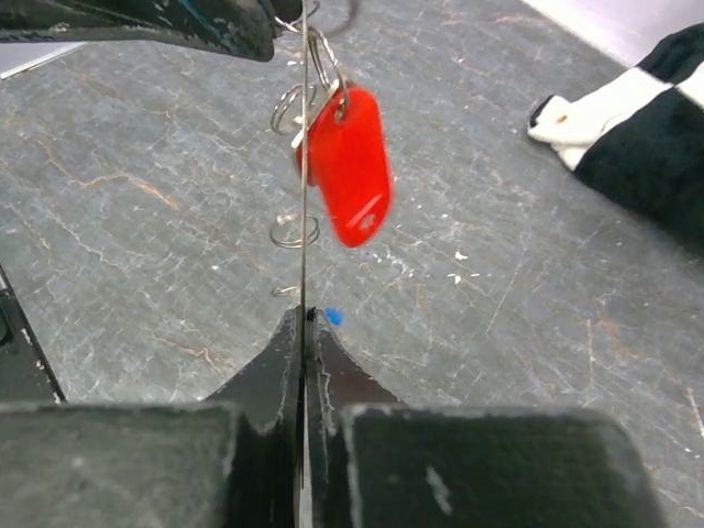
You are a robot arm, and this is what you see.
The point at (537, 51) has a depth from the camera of sixty centimetres.
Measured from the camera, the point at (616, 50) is sixty-one centimetres away.
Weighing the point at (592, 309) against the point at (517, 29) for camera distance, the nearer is the point at (592, 309).
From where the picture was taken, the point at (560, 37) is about sixty-two centimetres away.
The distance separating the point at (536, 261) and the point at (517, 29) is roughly thirty-four centimetres.
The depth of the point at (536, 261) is forty-six centimetres.
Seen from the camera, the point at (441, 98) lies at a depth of fifty-five centimetres.
